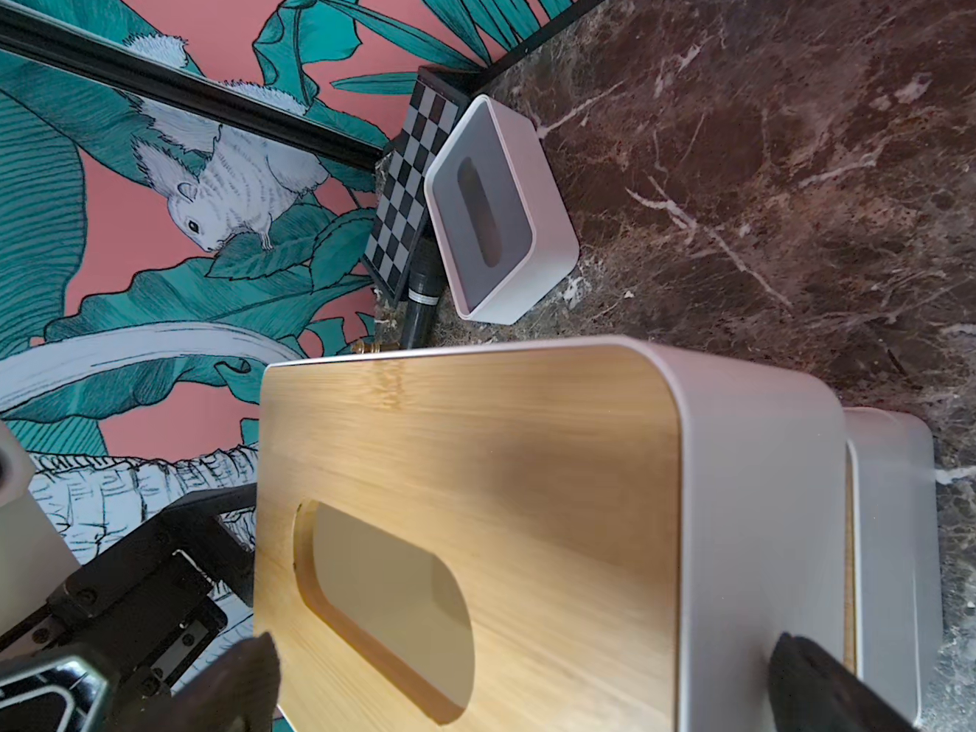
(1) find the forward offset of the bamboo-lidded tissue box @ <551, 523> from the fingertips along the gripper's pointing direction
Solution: Approximately 1.0 centimeters
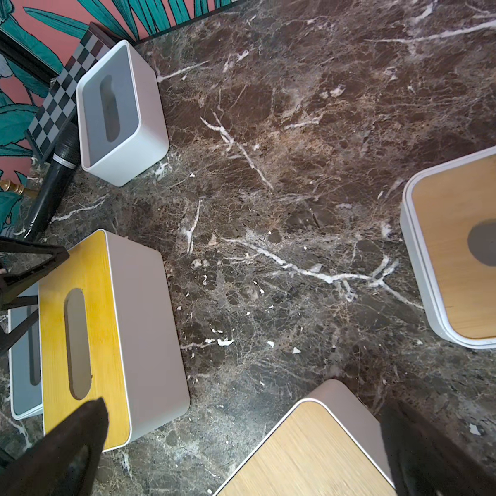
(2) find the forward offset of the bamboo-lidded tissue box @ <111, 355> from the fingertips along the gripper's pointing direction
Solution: Approximately 13.9 centimeters
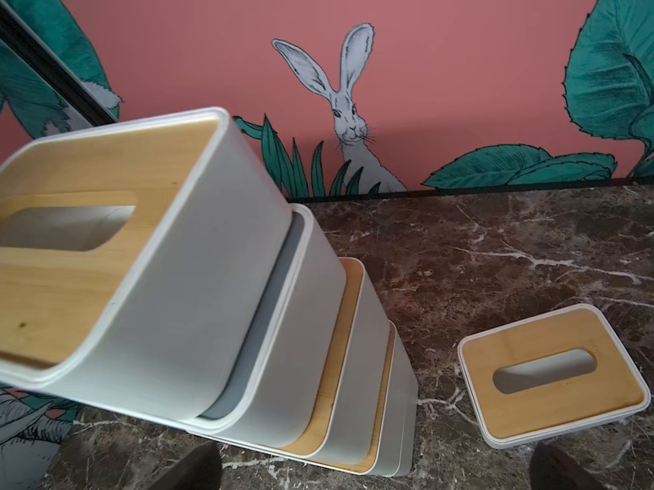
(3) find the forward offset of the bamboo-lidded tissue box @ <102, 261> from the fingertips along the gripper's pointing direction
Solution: Approximately 4.3 centimeters
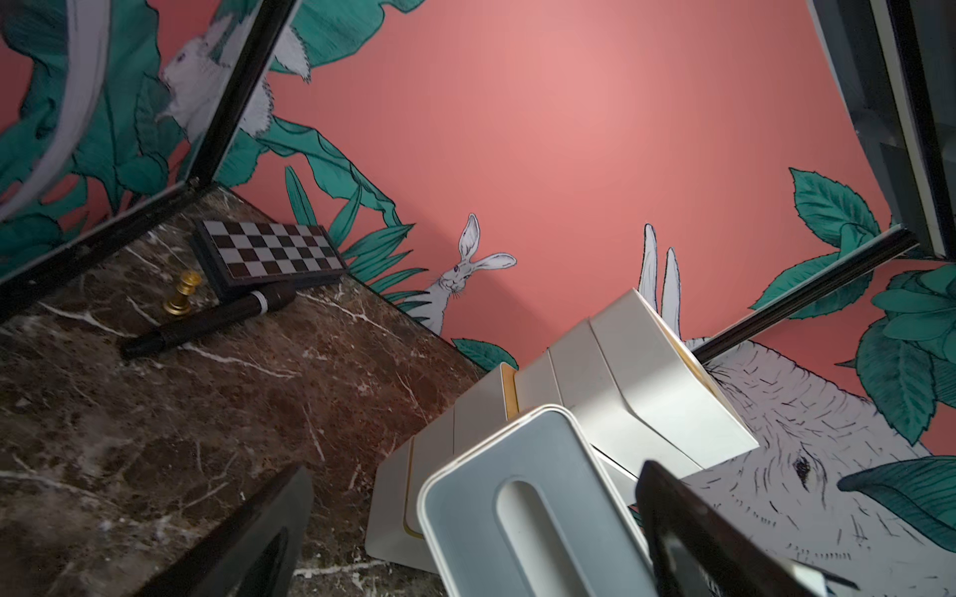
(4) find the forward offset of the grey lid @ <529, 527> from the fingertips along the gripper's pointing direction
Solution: Approximately 7.1 centimeters
